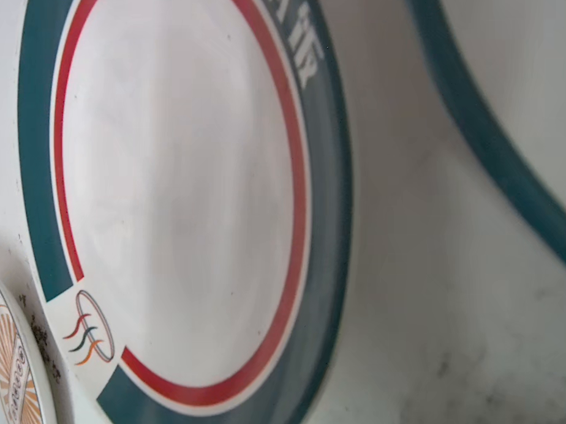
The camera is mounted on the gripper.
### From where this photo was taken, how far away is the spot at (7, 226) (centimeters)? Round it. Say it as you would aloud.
Twenty-six centimetres.

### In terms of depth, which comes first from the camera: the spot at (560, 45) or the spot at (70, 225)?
The spot at (560, 45).

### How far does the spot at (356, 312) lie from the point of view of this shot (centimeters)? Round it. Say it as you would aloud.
Ten centimetres.

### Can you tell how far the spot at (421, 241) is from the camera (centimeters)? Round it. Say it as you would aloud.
Nine centimetres.

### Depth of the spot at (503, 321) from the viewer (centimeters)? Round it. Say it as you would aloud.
Eight centimetres.

